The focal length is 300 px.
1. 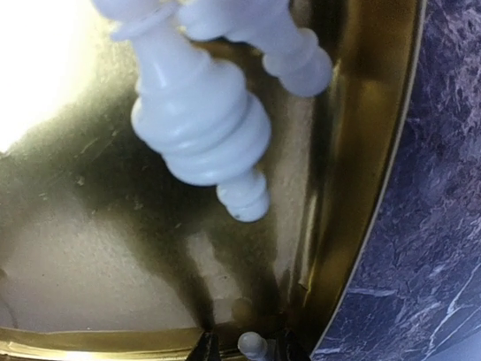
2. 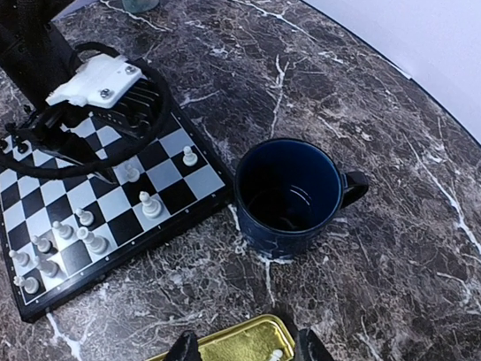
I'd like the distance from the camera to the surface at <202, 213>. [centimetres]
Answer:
30.1 centimetres or so.
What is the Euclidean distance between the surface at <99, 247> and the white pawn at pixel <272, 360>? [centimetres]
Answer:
19.5 centimetres
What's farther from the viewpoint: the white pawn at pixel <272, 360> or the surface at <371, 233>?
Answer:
The surface at <371, 233>, I'd say.
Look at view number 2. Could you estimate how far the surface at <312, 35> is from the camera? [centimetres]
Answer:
The camera is 48.6 centimetres from the surface at <312, 35>.
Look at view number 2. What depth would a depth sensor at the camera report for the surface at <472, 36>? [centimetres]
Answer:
About 32.1 centimetres from the camera.
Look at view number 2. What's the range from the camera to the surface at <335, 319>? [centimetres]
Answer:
The surface at <335, 319> sits about 26.0 centimetres away.
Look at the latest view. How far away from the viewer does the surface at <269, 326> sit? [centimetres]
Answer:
25.7 centimetres from the camera.
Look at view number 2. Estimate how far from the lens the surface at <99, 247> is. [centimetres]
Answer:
27.2 centimetres or so.
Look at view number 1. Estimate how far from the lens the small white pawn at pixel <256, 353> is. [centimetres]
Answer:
Roughly 8.9 centimetres from the viewpoint.
